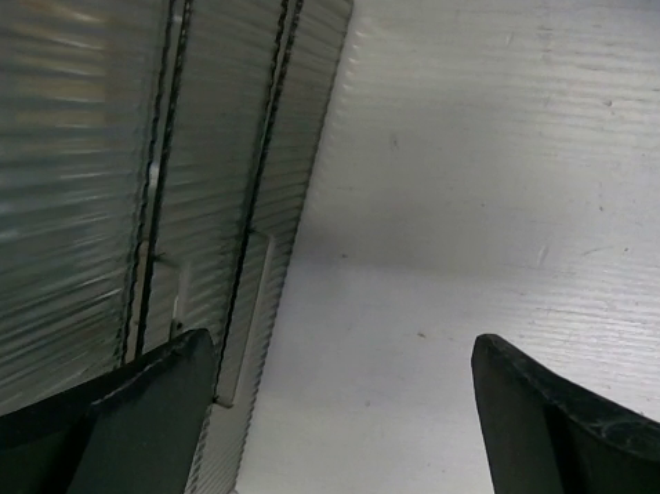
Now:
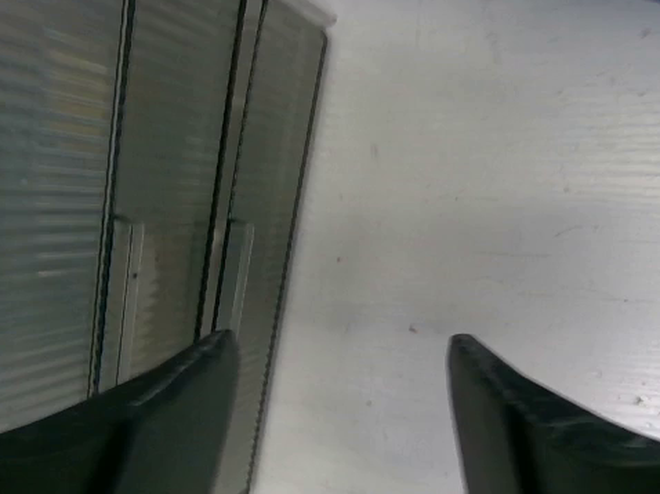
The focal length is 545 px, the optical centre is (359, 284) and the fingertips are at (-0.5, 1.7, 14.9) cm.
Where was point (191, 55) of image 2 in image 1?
[235, 39]
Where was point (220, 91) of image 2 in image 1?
[260, 84]
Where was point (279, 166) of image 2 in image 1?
[295, 156]
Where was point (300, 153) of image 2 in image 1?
[313, 140]
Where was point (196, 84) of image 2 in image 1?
[239, 79]
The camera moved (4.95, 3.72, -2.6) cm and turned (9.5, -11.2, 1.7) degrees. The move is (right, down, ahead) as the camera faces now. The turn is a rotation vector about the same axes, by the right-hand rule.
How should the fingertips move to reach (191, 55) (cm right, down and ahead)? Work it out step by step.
Same point in image 1: (235, 39)
Lens distortion: small
Corrected for the turn = (235, 39) rotated by (-9.5, 11.2, -1.7) degrees = (342, 148)
Parallax in x = 342 - 191 = 151 px
Pixels from centre = 342 - 359 = -17 px
Depth = (focal length * move right - pixels from centre * move ahead) / parallax = (545 * 4.95 - (-17) * (-2.6)) / 151 = (2697.75 - 44.2) / 151 = 2653.55 / 151 = 17.6 cm
Right of the camera = (x - centre x) * depth / focal length = (191 - 359) * 17.6 / 545 = -5.4 cm
Down from the camera = (y - centre y) * depth / focal length = (55 - 284) * 17.6 / 545 = -7.4 cm
From the fingertips = (right, down, depth) - fingertips = (-5.4, -7.4, 17.6) - (-0.5, 1.7, 14.9) = (-4.9, -9.1, 2.7) cm
Between the fingers? no
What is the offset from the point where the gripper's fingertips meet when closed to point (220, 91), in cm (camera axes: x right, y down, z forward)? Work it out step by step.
Same point in image 1: (260, 84)
Lens distortion: small
Corrected for the turn = (260, 84) rotated by (-9.5, 11.2, -1.7) degrees = (366, 185)
Parallax in x = 366 - 220 = 146 px
Pixels from centre = 366 - 359 = 7 px
Depth = (focal length * move right - pixels from centre * move ahead) / parallax = (545 * 4.95 - 7 * (-2.6)) / 146 = (2697.75 - (-18.2)) / 146 = 2715.95 / 146 = 18.6 cm
Right of the camera = (x - centre x) * depth / focal length = (220 - 359) * 18.6 / 545 = -4.7 cm
Down from the camera = (y - centre y) * depth / focal length = (91 - 284) * 18.6 / 545 = -6.6 cm
From the fingertips = (right, down, depth) - fingertips = (-4.7, -6.6, 18.6) - (-0.5, 1.7, 14.9) = (-4.2, -8.3, 3.7) cm
Between the fingers? no
